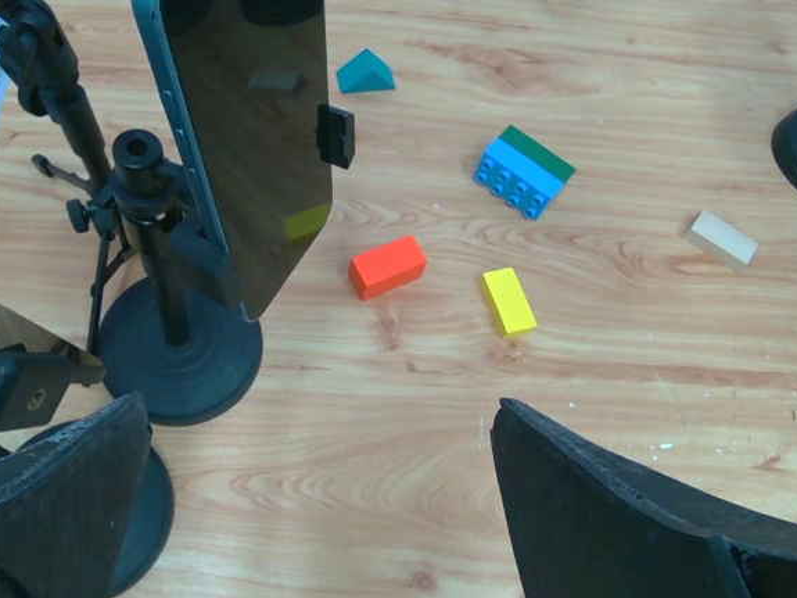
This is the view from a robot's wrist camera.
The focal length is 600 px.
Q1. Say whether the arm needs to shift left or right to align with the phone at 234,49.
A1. left

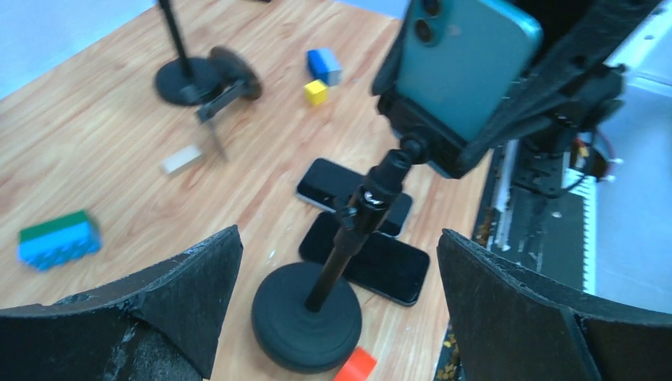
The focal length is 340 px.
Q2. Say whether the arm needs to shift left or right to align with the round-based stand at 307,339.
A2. left

